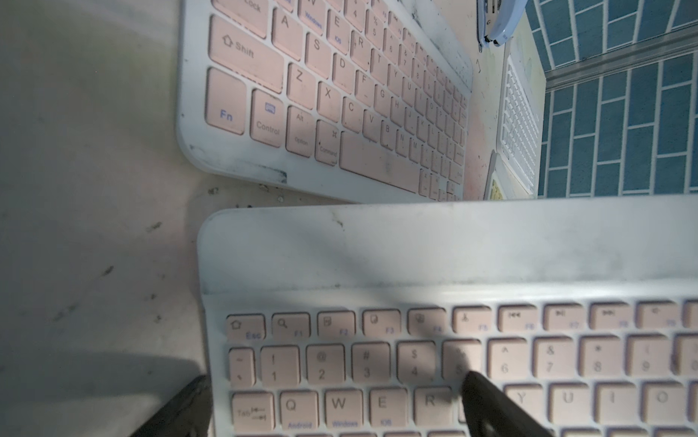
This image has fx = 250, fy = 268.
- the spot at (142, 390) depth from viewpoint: 7.5 centimetres
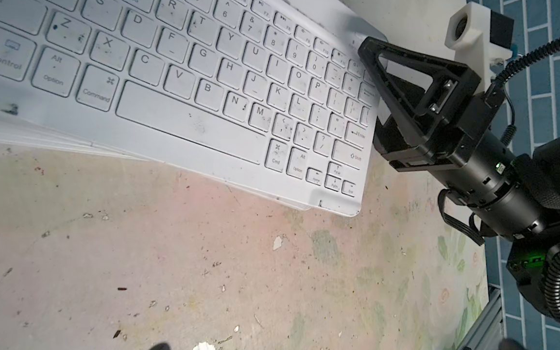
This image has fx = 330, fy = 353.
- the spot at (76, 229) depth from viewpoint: 21.8 centimetres
